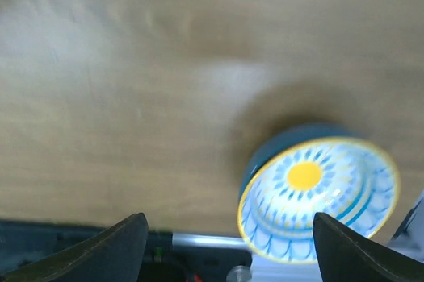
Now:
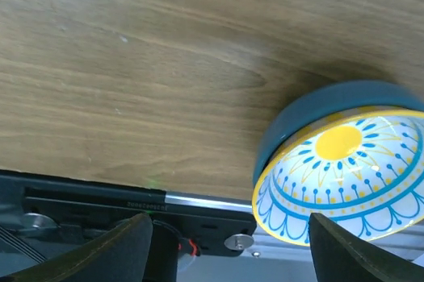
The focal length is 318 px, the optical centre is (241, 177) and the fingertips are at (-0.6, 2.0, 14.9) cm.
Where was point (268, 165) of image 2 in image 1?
[246, 188]
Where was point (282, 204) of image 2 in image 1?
[265, 228]
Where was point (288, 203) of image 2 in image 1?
[271, 228]
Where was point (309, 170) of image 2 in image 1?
[286, 200]
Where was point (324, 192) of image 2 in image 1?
[301, 219]
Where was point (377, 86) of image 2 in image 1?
[326, 126]
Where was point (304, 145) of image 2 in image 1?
[276, 176]
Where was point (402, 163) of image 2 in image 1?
[355, 188]
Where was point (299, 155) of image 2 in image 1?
[276, 187]
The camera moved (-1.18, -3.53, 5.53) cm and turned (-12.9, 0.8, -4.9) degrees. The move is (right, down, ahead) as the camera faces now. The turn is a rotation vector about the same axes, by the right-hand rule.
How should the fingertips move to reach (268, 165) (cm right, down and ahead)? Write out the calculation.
In image 1: (246, 188)
Lens distortion: small
Corrected for the turn = (246, 188) rotated by (12.9, -0.8, 4.9) degrees = (244, 116)
Shift in y = 116 - 165 = -49 px
Pixels from centre = 116 - 177 = -61 px
Depth = (focal length * move down - pixels from centre * move ahead) / shift = (318 * (-3.53) - (-61) * 5.53) / (-49) = (-1122.54 - (-337.33)) / (-49) = -785.21 / (-49) = 16.0 cm
Right of the camera = (x - centre x) * depth / focal length = (268 - 241) * 16.0 / 318 = 1.4 cm
Down from the camera = (y - centre y) * depth / focal length = (165 - 177) * 16.0 / 318 = -0.6 cm
Offset = (right, down, depth) - fingertips = (1.4, -0.6, 16.0) - (-0.6, 2.0, 14.9) = (2.0, -2.6, 1.1) cm
Would closing now pinch that exact spot? no
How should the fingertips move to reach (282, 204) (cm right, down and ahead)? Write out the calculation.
In image 1: (265, 228)
Lens distortion: small
Corrected for the turn = (265, 228) rotated by (12.9, -0.8, 4.9) degrees = (259, 158)
Shift in y = 158 - 204 = -46 px
Pixels from centre = 158 - 177 = -19 px
Depth = (focal length * move down - pixels from centre * move ahead) / shift = (318 * (-3.53) - (-19) * 5.53) / (-46) = (-1122.54 - (-105.07)) / (-46) = -1017.47 / (-46) = 22.1 cm
Right of the camera = (x - centre x) * depth / focal length = (282 - 241) * 22.1 / 318 = 2.8 cm
Down from the camera = (y - centre y) * depth / focal length = (204 - 177) * 22.1 / 318 = 1.9 cm
Offset = (right, down, depth) - fingertips = (2.8, 1.9, 22.1) - (-0.6, 2.0, 14.9) = (3.4, -0.1, 7.2) cm
Would closing now pinch that exact spot? no
